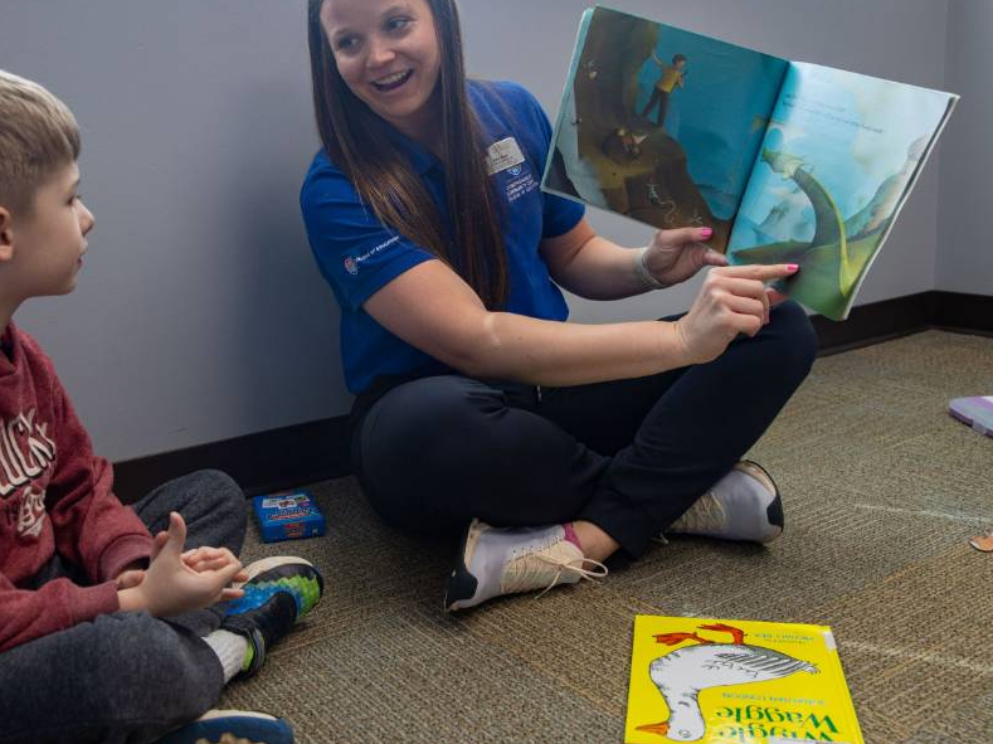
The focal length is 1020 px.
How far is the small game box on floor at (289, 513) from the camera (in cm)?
143.6
